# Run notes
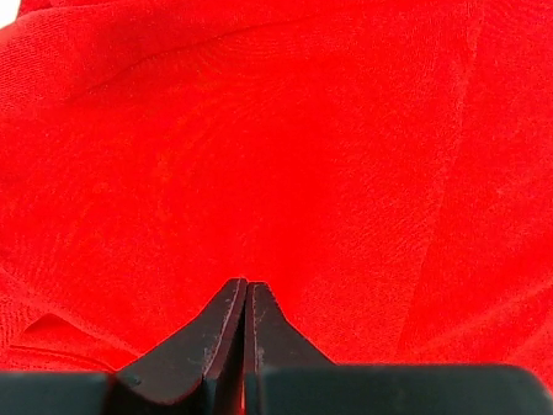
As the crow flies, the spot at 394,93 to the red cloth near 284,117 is 3.9cm.
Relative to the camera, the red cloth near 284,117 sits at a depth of 17.0cm.
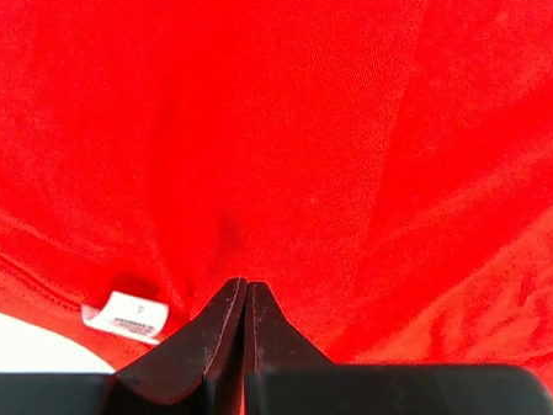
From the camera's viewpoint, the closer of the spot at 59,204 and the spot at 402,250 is the spot at 59,204.
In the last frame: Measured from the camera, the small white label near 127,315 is 17.3cm away.
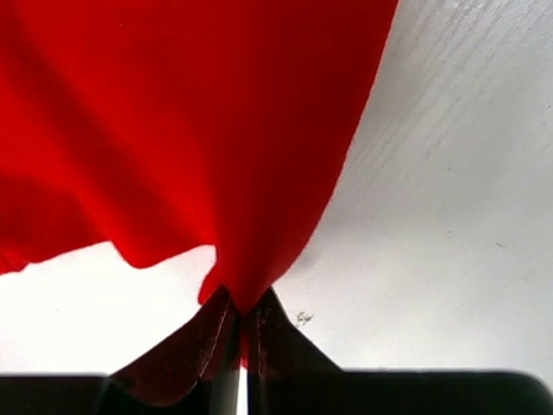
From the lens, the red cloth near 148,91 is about 13.7cm away.
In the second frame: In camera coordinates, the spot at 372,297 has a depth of 19.7cm.
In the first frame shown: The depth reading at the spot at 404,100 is 17.2cm.
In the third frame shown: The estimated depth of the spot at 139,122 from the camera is 14.4cm.
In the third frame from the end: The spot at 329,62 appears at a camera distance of 16.3cm.
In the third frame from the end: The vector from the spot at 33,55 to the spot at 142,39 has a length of 3.2cm.
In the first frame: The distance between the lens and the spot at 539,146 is 19.1cm.
